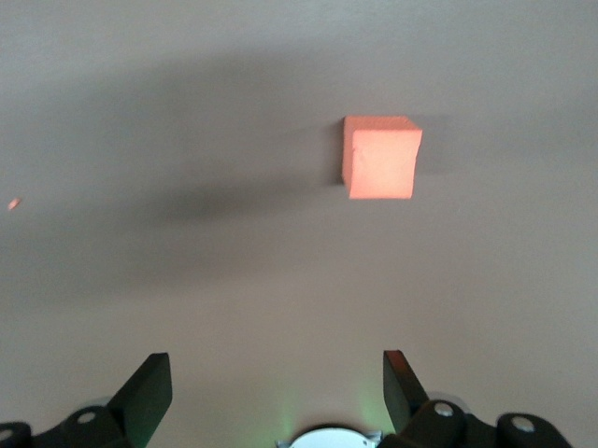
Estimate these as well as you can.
Of point <497, 40> and point <513, 307>, the one sitting further away is point <513, 307>.
The distance between the lens and the orange block seen at <379, 157> is 12.7 in.
The photo places point <348, 236> at a depth of 16.7 in.
